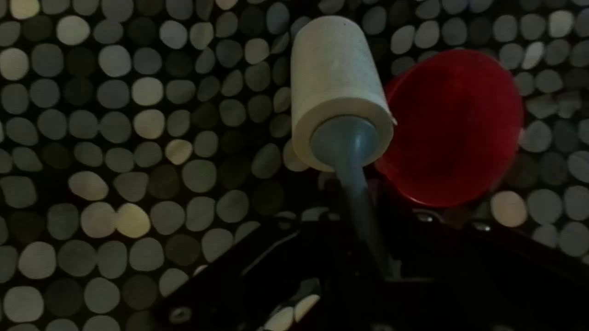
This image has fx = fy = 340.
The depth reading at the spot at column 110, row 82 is 26.0 centimeters.
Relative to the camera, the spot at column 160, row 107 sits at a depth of 26.7 centimeters.
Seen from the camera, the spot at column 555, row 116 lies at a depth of 30.5 centimeters.
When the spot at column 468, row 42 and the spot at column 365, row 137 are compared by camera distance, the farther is the spot at column 468, row 42.
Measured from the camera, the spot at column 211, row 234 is 28.4 centimeters away.
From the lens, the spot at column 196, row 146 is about 27.6 centimeters away.
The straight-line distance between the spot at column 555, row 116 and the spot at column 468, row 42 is 10.7 centimeters.
